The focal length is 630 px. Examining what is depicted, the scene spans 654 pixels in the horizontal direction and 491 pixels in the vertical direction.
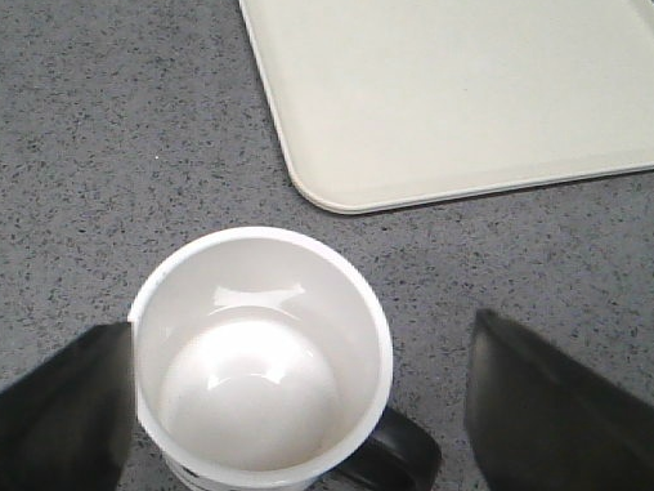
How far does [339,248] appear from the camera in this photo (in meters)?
0.347

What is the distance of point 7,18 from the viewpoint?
15.38 inches

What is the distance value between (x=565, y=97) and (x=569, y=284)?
140 mm

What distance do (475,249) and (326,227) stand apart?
0.085m

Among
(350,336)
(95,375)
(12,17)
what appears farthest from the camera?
(12,17)

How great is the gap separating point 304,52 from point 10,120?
18.4 centimetres

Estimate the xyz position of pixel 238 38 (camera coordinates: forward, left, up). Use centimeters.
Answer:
(41.1, 5.8, 13.7)

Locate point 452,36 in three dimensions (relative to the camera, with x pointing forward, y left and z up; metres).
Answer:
(0.438, -0.087, 0.145)

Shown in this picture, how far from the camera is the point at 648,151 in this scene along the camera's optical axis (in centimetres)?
41.2

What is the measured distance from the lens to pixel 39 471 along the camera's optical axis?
0.079m

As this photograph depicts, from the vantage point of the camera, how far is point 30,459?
77 millimetres

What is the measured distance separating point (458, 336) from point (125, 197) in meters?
0.193

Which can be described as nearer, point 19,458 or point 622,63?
point 19,458

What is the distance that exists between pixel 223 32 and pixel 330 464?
0.990 feet

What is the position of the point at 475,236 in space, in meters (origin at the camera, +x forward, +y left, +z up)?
(0.363, -0.084, 0.005)

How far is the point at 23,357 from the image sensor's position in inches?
11.55

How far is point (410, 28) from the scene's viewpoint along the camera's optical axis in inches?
17.16

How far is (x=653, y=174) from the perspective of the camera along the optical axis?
0.404m

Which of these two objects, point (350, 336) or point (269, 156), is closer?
point (350, 336)

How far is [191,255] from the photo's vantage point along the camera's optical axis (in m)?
0.239

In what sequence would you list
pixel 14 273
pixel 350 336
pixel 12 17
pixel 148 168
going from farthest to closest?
pixel 12 17, pixel 148 168, pixel 14 273, pixel 350 336

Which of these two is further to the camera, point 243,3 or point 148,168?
point 243,3

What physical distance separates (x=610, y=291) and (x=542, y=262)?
0.128 ft
